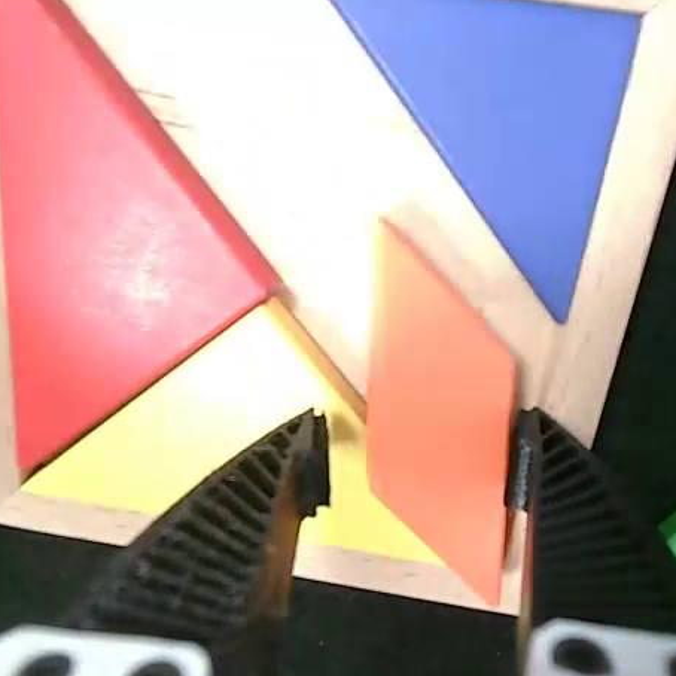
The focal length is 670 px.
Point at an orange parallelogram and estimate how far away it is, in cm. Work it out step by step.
Location: (442, 416)
Edges: (366, 407), (515, 417)
Size in pixels = √((515 - 366)² + (417 - 407)²) = 149 px
Real size ≈ 2.8 cm
Depth = focal length · real size / size in pixels = 670 · 2.8 / 149 = 12.6 cm
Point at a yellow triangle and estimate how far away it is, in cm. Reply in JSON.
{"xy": [198, 451], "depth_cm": 13.7}
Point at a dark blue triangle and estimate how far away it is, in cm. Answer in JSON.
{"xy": [509, 118], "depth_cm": 10.9}
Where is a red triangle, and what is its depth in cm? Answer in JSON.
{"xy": [109, 265], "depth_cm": 12.2}
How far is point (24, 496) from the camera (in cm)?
14.7
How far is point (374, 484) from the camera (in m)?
0.137
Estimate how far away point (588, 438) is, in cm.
13.0
